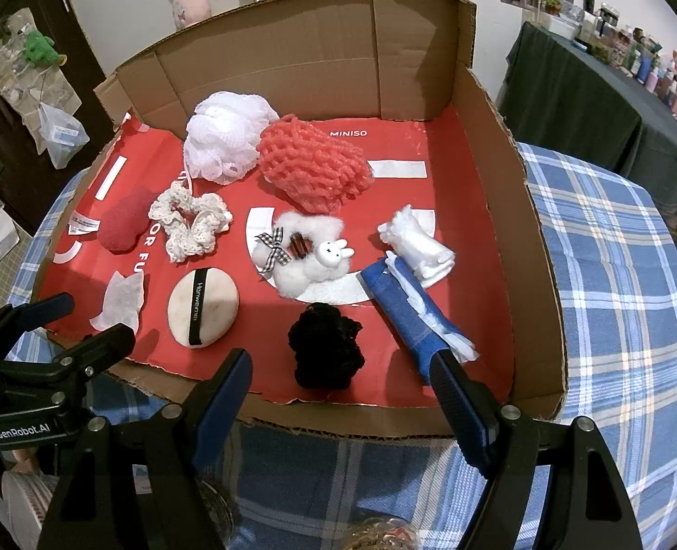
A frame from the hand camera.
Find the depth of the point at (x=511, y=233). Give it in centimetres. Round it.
I'd say 12cm.
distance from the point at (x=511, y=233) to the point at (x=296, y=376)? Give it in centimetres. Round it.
I get 13cm.
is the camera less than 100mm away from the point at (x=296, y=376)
no
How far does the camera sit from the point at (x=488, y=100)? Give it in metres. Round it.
That's 0.14m.
